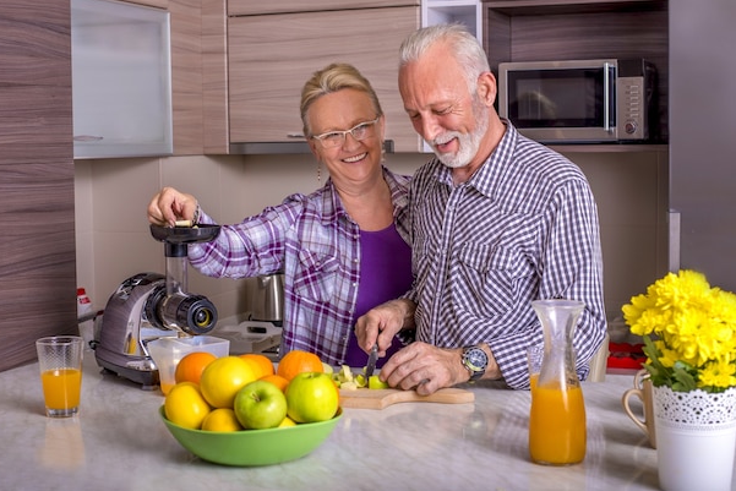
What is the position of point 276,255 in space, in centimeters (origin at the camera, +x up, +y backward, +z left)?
(-2, -253, 21)

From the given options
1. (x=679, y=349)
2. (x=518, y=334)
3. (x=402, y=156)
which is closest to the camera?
(x=679, y=349)

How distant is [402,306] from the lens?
2297 millimetres

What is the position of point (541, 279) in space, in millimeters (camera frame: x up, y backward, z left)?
(-66, -2070, -332)

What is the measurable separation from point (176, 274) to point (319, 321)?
1.63 feet

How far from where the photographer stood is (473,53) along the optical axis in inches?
86.2

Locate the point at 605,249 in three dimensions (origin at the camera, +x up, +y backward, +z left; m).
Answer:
(-0.01, -3.65, -0.80)

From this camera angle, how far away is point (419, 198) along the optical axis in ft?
7.83

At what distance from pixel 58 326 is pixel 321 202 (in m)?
0.66

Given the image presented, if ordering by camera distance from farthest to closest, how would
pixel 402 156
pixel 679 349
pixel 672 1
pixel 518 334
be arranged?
pixel 402 156 → pixel 672 1 → pixel 518 334 → pixel 679 349

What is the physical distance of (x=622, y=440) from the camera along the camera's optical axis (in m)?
1.66

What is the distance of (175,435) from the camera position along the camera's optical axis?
1.58m

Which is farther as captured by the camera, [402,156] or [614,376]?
[402,156]

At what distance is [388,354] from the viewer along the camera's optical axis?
2424 millimetres

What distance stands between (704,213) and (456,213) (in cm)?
111

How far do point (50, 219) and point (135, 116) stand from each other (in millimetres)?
982

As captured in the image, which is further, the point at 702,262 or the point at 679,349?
the point at 702,262

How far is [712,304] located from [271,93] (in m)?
2.48

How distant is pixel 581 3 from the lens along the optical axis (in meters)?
3.30

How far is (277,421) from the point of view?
153 centimetres

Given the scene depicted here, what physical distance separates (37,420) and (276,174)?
229 centimetres

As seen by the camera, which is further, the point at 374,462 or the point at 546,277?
the point at 546,277

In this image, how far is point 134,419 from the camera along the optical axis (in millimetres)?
1839
